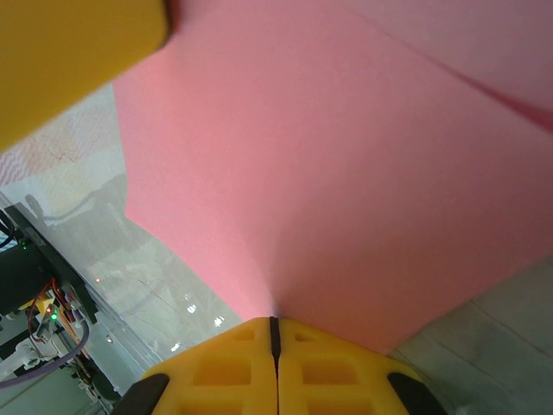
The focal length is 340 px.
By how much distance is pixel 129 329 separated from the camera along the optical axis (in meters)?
0.273

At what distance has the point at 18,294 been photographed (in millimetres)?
351

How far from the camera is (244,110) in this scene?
63 millimetres

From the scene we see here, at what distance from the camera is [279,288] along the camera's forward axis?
8.4cm

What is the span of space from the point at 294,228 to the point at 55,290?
0.400 metres

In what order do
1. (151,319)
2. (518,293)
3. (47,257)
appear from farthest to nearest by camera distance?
(47,257), (151,319), (518,293)

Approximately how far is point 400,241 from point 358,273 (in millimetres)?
13

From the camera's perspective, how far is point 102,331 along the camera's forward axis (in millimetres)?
380

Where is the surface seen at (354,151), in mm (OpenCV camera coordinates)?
(12, -9, 51)

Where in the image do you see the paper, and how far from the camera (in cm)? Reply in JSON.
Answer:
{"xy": [328, 191], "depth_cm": 5.8}

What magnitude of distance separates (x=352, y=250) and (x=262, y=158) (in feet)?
0.080

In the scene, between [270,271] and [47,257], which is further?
[47,257]

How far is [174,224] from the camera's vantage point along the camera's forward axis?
0.359ft

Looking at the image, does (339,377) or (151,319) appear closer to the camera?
(339,377)

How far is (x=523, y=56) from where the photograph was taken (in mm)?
33

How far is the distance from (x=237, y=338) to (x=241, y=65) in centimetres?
5.7

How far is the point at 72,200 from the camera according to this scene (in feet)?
0.627

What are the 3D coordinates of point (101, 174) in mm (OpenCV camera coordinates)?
(-68, -14, 135)
